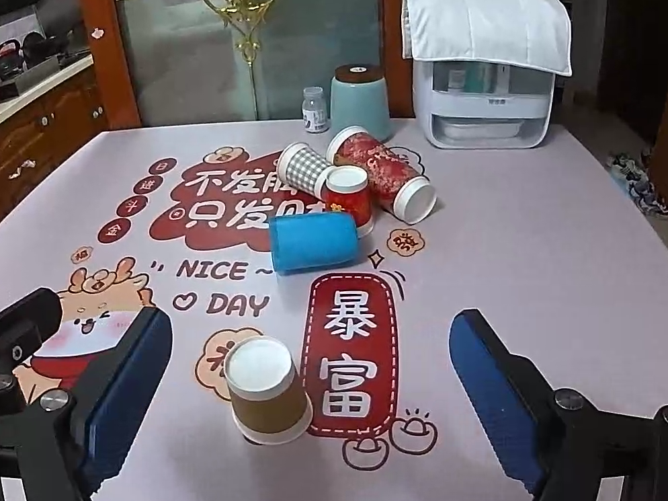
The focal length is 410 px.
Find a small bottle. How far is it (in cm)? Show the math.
Pixel: (316, 122)
Edges: (310, 87), (318, 132)
Apparent size = √((318 − 310)² + (132 − 87)²) = 46 px
Real size ≈ 9.5 cm
Distance = focal length × real size ÷ apparent size = 410 × 9.5 ÷ 46 = 84.7 cm
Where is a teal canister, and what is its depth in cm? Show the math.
Pixel: (357, 97)
Edges: (330, 102), (387, 102)
Apparent size = 387 − 330 = 57 px
Real size ≈ 10.4 cm
Distance = focal length × real size ÷ apparent size = 410 × 10.4 ÷ 57 = 74.8 cm
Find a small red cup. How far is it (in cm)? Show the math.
Pixel: (346, 191)
Edges: (325, 205), (370, 199)
Apparent size = √((370 − 325)² + (205 − 199)²) = 45 px
Real size ≈ 5.9 cm
Distance = focal length × real size ÷ apparent size = 410 × 5.9 ÷ 45 = 53.8 cm
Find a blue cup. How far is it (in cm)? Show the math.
Pixel: (320, 240)
Edges: (271, 247), (356, 234)
Apparent size = √((356 − 271)² + (247 − 234)²) = 86 px
Real size ≈ 10.1 cm
Distance = focal length × real size ÷ apparent size = 410 × 10.1 ÷ 86 = 48.2 cm
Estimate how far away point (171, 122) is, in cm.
100.0
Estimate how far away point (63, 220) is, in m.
0.646
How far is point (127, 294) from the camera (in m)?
0.489
